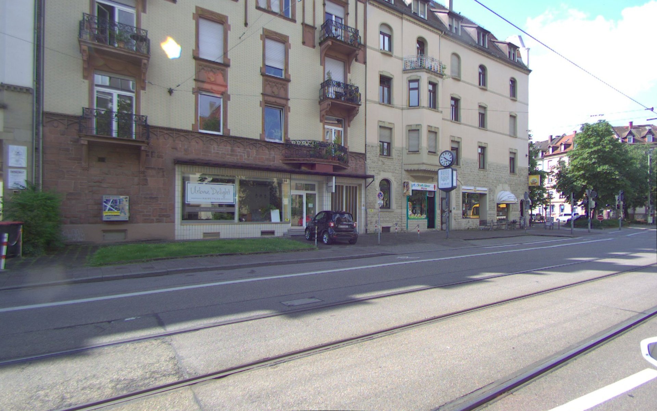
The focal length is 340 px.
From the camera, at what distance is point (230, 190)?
17.2 meters

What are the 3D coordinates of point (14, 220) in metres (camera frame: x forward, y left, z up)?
(10.18, 9.58, -0.36)

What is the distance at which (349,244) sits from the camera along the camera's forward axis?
48.6 feet

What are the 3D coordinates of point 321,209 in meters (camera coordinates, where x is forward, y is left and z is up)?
(20.79, 0.60, -0.06)

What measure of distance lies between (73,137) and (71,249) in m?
4.89

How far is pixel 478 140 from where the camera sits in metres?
29.6

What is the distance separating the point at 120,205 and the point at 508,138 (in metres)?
32.2

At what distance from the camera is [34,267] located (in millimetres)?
8592

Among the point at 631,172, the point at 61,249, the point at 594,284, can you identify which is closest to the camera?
the point at 594,284

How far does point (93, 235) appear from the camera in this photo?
46.1 feet

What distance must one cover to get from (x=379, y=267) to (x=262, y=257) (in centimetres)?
404

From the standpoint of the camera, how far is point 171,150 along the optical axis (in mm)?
15728

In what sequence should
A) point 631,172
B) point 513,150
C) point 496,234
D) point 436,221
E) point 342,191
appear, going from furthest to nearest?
point 631,172 → point 513,150 → point 436,221 → point 496,234 → point 342,191

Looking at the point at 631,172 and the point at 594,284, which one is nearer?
the point at 594,284

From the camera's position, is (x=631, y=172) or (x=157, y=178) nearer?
(x=157, y=178)

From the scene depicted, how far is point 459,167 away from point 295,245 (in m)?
19.5

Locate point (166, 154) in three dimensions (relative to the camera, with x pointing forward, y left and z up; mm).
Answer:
(15632, 7650, 2365)

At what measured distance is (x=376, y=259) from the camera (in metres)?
11.3

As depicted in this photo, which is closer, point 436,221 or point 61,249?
point 61,249

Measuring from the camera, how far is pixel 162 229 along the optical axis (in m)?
15.5

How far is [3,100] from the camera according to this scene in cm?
1240

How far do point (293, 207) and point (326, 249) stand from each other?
10.7 metres

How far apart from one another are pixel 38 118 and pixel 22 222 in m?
5.02
